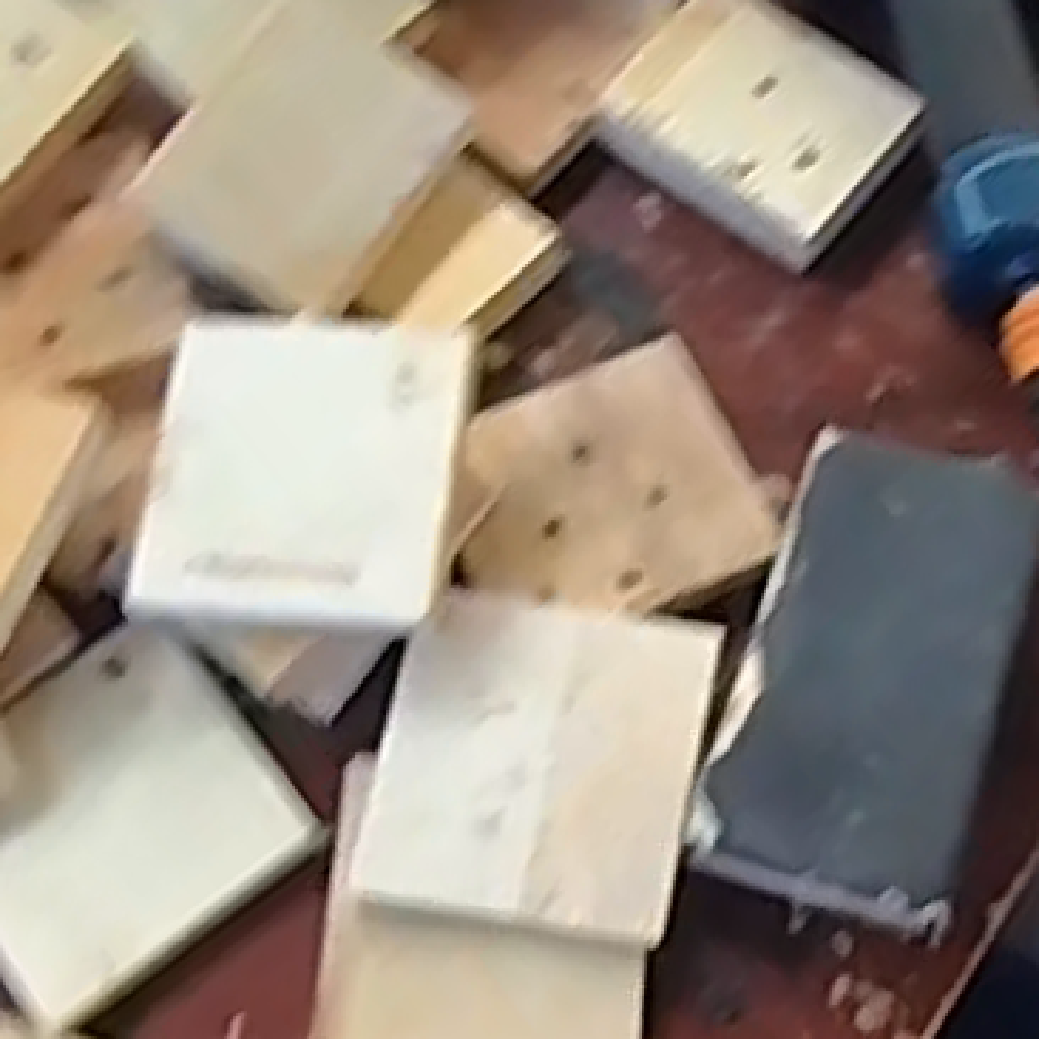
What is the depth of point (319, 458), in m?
0.497
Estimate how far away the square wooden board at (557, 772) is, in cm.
50.0
